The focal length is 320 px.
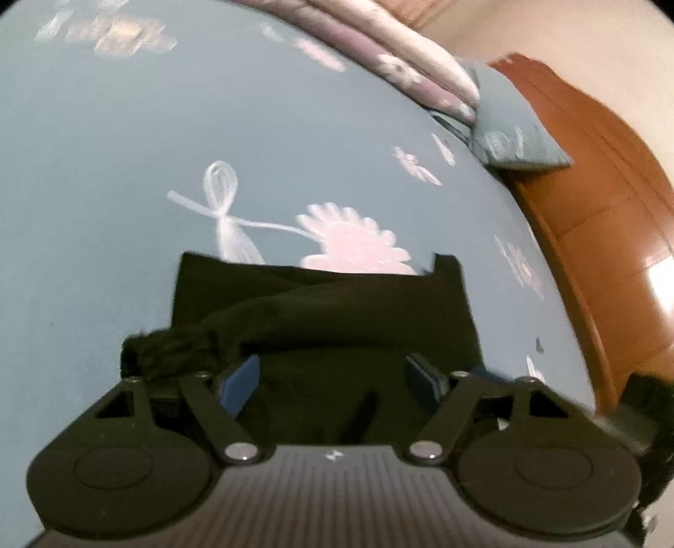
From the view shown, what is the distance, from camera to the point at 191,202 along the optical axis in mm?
218

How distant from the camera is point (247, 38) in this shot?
1.469 ft

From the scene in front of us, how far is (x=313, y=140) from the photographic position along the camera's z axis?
370 millimetres

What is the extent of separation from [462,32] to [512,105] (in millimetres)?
1511

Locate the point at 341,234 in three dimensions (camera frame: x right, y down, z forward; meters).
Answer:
(0.009, -0.050, 0.310)

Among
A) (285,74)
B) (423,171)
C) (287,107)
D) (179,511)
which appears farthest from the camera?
(423,171)

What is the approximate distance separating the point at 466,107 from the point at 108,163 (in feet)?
3.817

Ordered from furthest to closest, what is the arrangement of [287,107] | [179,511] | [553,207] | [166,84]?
[553,207] → [287,107] → [166,84] → [179,511]

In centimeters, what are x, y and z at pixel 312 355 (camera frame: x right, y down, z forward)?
(-1.3, 4.4, 19.0)

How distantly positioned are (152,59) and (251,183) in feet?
0.819

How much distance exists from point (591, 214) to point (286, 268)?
1.127 meters

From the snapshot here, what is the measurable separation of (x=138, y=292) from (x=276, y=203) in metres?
0.151

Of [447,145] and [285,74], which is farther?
[447,145]

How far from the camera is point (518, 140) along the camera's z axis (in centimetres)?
90.6

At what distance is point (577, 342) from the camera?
75.7 centimetres

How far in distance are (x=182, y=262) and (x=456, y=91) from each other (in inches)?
44.85

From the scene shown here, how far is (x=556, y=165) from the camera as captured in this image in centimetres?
91.6

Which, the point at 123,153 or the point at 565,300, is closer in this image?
the point at 123,153

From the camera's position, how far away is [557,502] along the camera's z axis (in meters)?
0.037

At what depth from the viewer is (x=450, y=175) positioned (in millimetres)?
657

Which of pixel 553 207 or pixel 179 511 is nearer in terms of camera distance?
pixel 179 511

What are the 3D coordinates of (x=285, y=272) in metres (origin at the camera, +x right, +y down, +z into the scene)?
(-0.035, -0.009, 0.229)

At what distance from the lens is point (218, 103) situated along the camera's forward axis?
0.978ft
